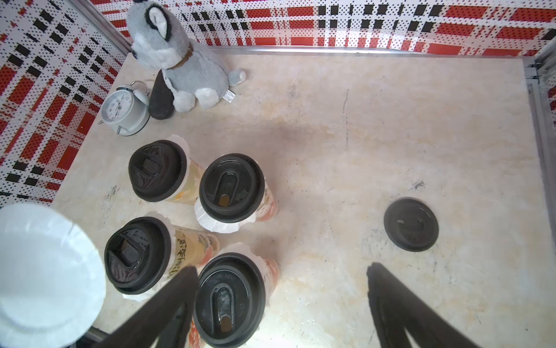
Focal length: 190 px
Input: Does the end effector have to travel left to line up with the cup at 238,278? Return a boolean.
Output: true
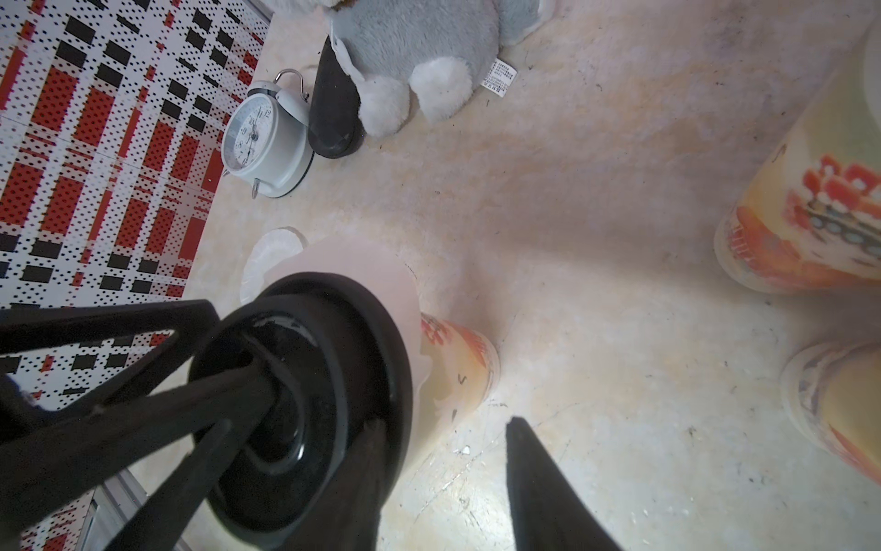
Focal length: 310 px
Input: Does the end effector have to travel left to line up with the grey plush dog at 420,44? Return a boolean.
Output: true
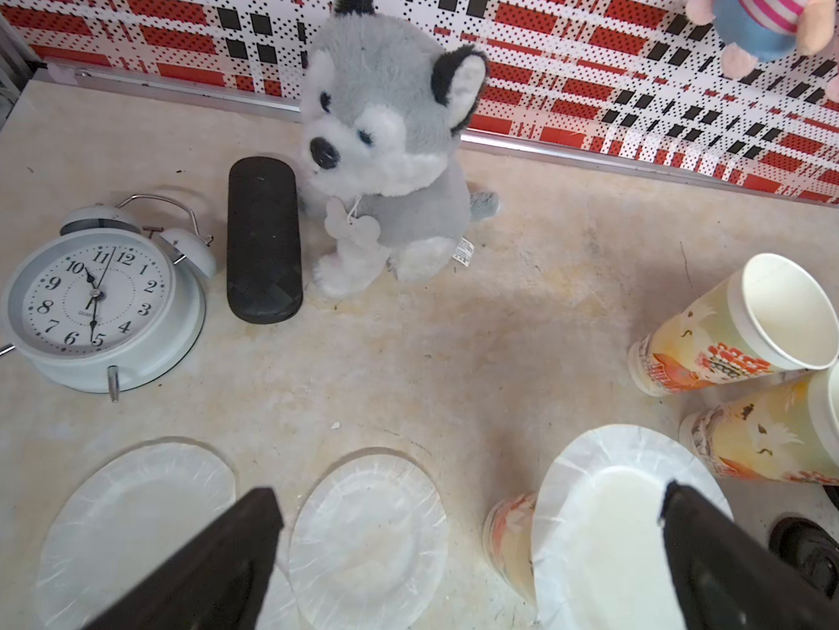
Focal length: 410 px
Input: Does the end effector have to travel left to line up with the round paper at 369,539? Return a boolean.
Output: true
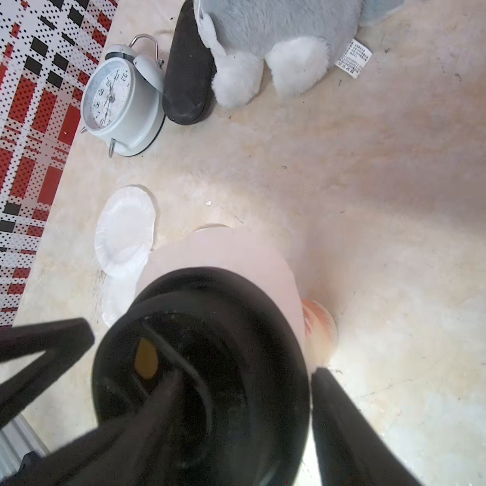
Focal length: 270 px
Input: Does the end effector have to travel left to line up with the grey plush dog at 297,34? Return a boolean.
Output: false
